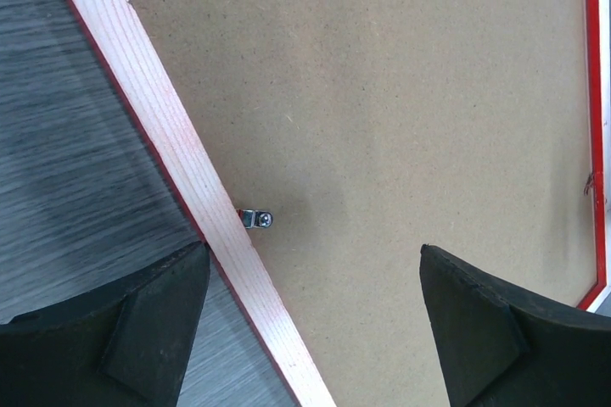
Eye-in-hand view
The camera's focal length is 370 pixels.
Question: What distance along the pointing axis separates the jaws from the small metal clip at (255, 217)? [cm]
Answer: about 1.6 cm

Question: teleop check: sideways distance from claw to the small metal clip at (255, 217)? [cm]
Answer: left 2.5 cm

